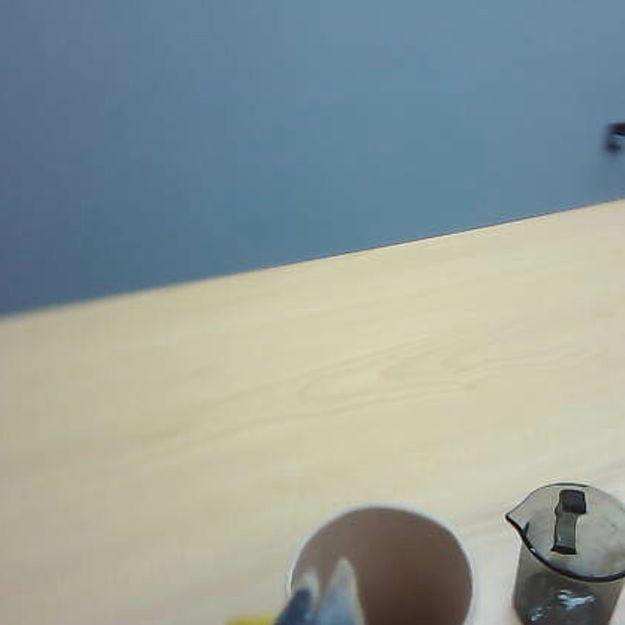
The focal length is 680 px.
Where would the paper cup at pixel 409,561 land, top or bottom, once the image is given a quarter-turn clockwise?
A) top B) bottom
B
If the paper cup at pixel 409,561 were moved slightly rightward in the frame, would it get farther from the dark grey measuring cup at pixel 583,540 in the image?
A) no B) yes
A
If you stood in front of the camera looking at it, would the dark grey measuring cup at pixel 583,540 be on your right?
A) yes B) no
B
